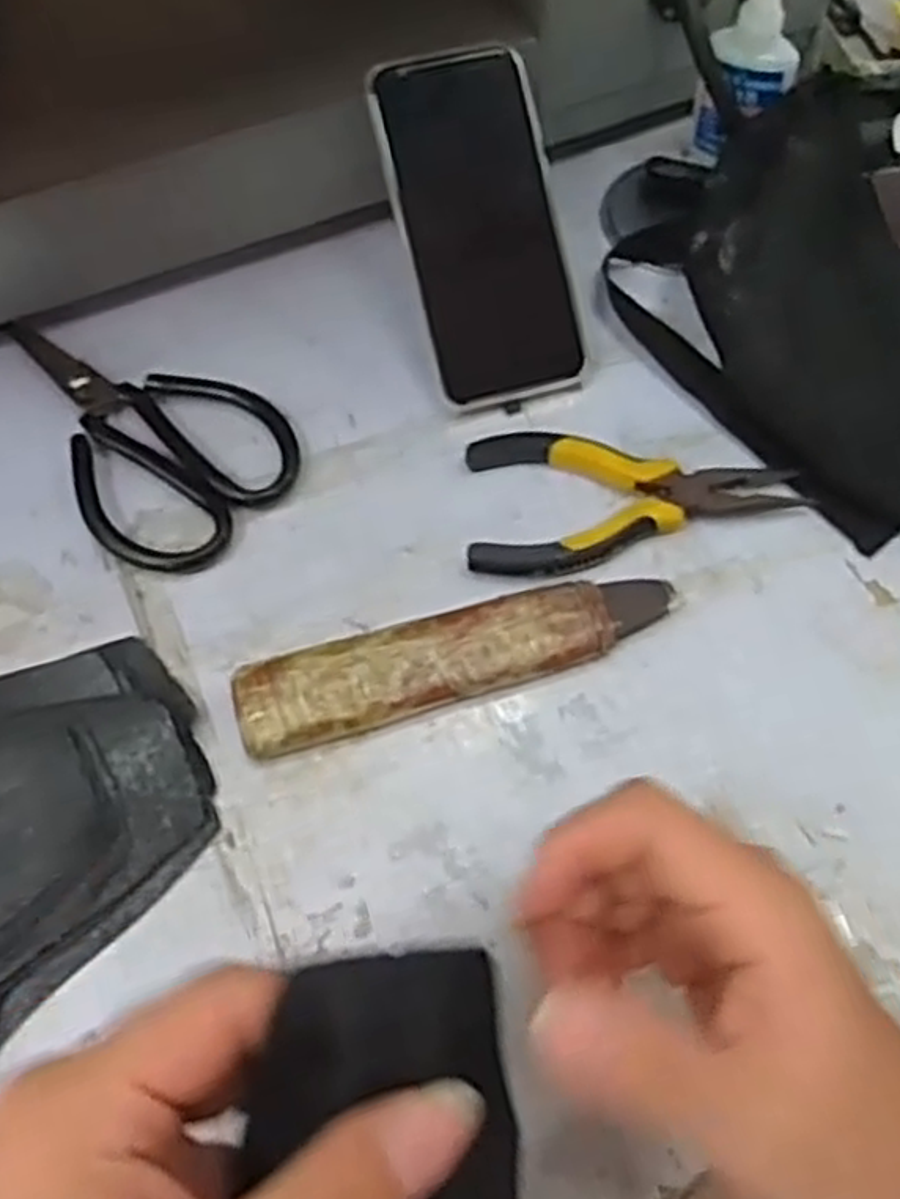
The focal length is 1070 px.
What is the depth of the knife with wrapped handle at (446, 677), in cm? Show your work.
Edge pixels: (235, 719), (673, 601)
Actual size across the view ≈ 19.2 cm
Apparent size = √((673 − 235)² + (719 − 601)²) = 454 px
Depth = focal length × actual size / apparent size = 1070 × 19.2 / 454 = 45.3 cm
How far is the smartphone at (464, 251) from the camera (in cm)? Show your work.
Edge pixels: (441, 56), (520, 406)
Actual size across the view ≈ 17.1 cm
Apparent size = √((520 − 441)² + (406 − 56)²) = 359 px
Depth = focal length × actual size / apparent size = 1070 × 17.1 / 359 = 51.0 cm
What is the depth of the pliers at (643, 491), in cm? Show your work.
Edge pixels: (469, 469), (780, 472)
Actual size across the view ≈ 14.3 cm
Apparent size = √((780 − 469)² + (472 − 469)²) = 311 px
Depth = focal length × actual size / apparent size = 1070 × 14.3 / 311 = 49.2 cm
